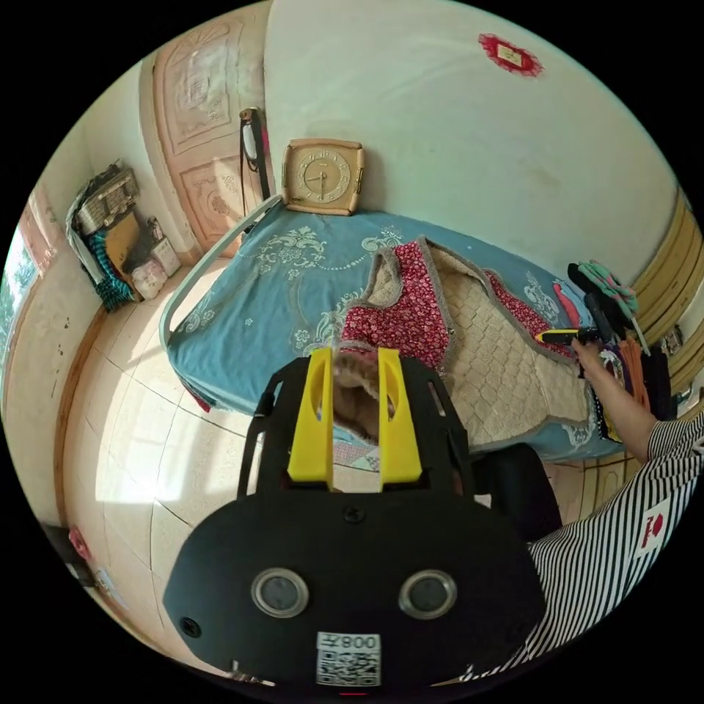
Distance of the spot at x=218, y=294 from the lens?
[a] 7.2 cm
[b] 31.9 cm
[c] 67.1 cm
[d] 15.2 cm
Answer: c
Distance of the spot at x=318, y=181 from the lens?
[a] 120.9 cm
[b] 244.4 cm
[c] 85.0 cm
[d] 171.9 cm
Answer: c
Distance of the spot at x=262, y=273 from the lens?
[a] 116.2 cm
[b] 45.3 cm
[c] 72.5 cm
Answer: c
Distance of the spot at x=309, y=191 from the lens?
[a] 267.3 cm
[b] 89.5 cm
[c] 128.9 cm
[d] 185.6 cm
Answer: b
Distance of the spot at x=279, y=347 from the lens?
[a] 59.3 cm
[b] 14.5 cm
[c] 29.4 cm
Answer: a
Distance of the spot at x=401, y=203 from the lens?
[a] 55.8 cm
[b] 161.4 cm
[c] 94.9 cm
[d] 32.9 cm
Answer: c
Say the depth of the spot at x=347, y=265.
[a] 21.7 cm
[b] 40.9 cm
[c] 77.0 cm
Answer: c
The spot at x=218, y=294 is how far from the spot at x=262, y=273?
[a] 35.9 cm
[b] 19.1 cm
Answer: b
